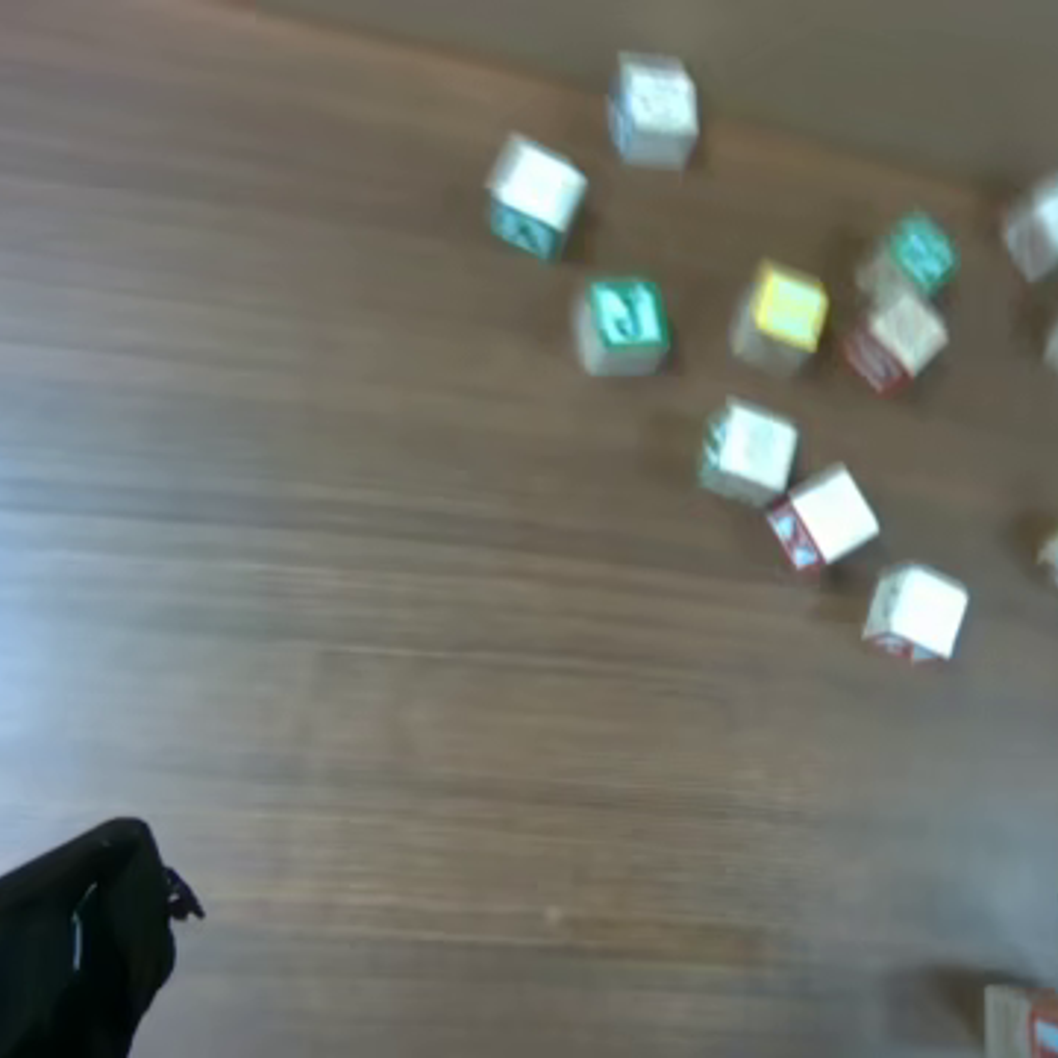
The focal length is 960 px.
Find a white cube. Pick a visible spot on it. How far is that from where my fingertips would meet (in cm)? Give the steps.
Where the fingertips would meet: pixel (624, 869), depth ≈ 9.5 cm
White cube: pixel (915, 615), depth ≈ 40.9 cm
Ahead = object depth - fingertip depth = 40.9 - 9.5 = 31.4 cm
Right of the fingertips ≈ 12.2 cm
Down from the fingertips ≈ 0.2 cm
Total distance = √(ahead² + right² + down²) = √(31.4² + 12.2² + 0.2²) = 33.7 cm
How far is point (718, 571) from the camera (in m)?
0.425
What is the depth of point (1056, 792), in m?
0.436
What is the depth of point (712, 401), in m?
0.445
